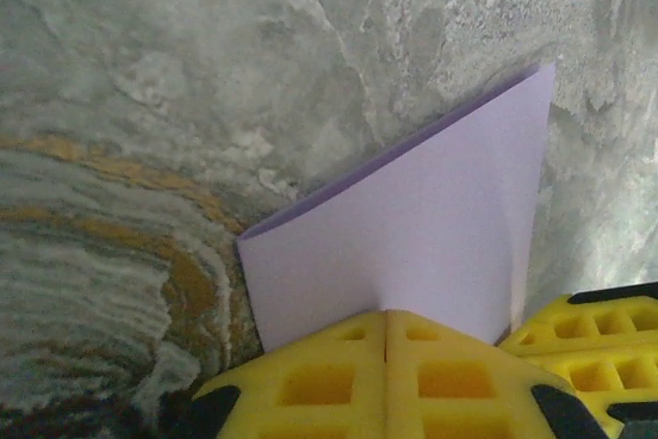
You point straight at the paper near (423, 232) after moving 9 millimeters to the right and 15 millimeters up.
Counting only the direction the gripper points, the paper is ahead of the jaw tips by 15 millimeters.
